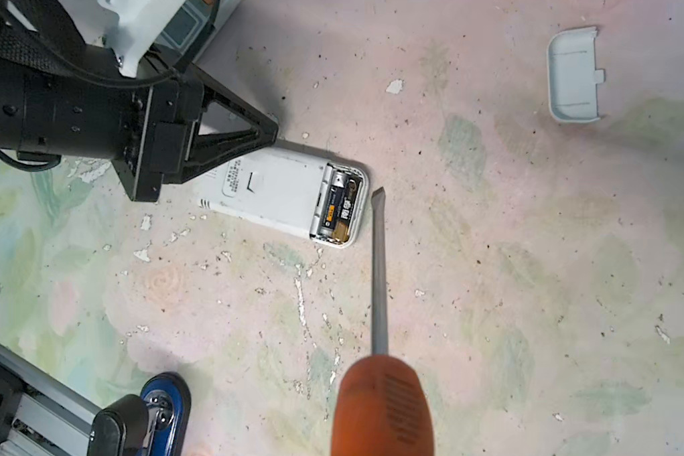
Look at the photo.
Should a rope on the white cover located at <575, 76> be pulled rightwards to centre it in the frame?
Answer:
no
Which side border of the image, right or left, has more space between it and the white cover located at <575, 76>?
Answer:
left
